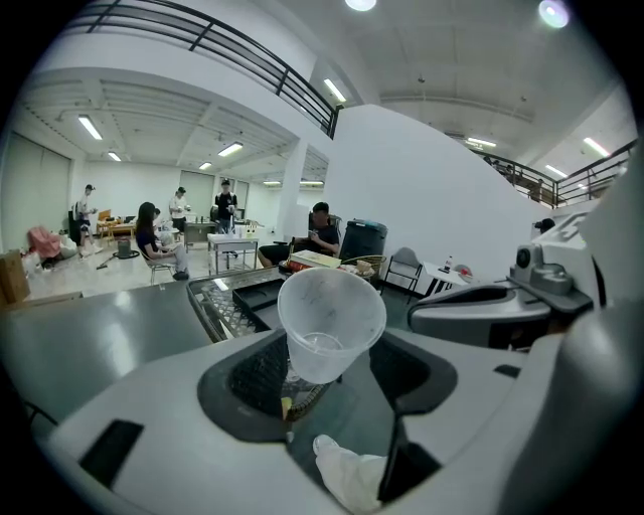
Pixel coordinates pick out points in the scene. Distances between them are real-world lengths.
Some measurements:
spatial distance the spot at (x=344, y=181) to the spot at (x=403, y=146): 1.3 metres
the spot at (x=195, y=270) vs the spot at (x=436, y=276) farther: the spot at (x=195, y=270)
estimated depth of the spot at (x=344, y=181): 2.9 metres
the spot at (x=428, y=260) z-depth: 2.2 metres
camera distance difference the spot at (x=225, y=129) vs the spot at (x=240, y=299): 1.8 metres
the spot at (x=403, y=146) depth value: 2.2 metres
3D dist the spot at (x=428, y=260) to the spot at (x=195, y=270): 4.0 metres
the spot at (x=240, y=299) → the spot at (x=225, y=129) length: 3.7 metres
